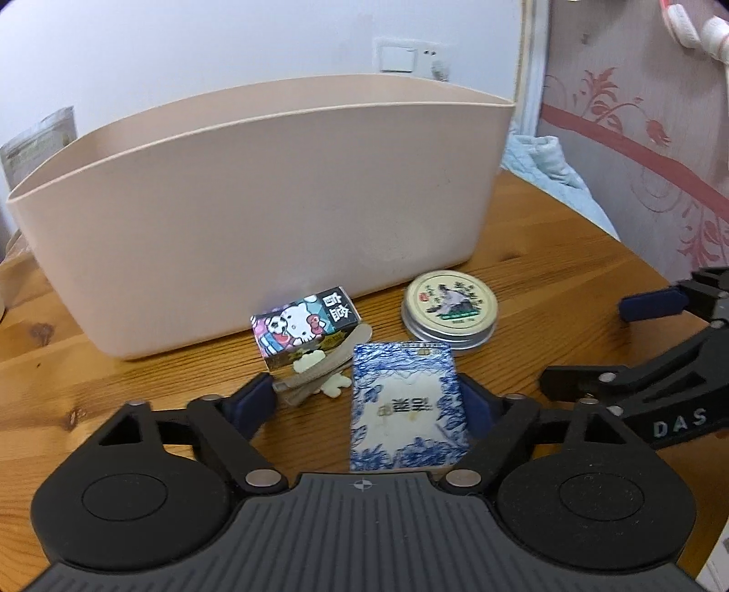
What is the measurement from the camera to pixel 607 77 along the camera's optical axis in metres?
0.460

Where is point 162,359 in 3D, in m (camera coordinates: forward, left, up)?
(0.172, 0.118, -0.036)

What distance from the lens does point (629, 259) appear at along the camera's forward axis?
26.1 cm

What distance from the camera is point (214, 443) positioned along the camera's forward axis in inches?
2.80

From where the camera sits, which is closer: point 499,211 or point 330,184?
point 330,184

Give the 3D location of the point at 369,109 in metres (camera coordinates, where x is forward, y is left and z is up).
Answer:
(0.121, -0.002, 0.075)

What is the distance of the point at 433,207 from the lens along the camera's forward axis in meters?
0.177

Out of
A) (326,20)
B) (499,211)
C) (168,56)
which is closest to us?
(499,211)

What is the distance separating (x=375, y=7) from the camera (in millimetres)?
453

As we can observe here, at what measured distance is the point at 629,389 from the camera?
0.099 m

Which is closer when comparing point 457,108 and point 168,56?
point 457,108

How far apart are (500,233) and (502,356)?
0.142 m

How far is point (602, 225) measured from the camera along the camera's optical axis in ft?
1.493

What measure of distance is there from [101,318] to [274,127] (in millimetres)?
125

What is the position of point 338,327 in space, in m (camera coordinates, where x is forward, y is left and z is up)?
(0.163, 0.012, -0.014)

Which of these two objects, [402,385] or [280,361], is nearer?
[402,385]

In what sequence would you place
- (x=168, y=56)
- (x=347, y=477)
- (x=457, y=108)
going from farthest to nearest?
(x=168, y=56)
(x=457, y=108)
(x=347, y=477)

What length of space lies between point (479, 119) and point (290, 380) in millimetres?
157

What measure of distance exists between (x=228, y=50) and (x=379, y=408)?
581mm

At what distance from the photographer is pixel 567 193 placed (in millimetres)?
471

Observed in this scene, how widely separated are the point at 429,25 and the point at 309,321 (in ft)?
2.216

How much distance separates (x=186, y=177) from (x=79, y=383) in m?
0.155

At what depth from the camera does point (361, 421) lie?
12.7cm
